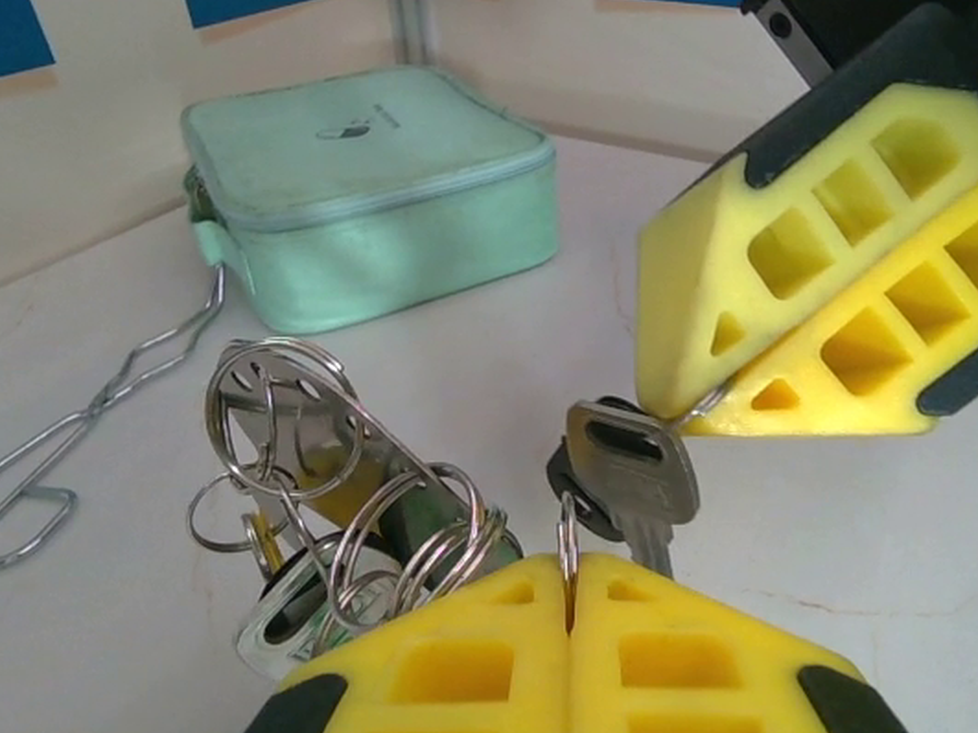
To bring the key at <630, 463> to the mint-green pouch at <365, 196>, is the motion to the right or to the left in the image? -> left
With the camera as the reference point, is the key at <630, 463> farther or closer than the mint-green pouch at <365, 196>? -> closer
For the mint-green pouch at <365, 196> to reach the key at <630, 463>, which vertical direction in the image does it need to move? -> down
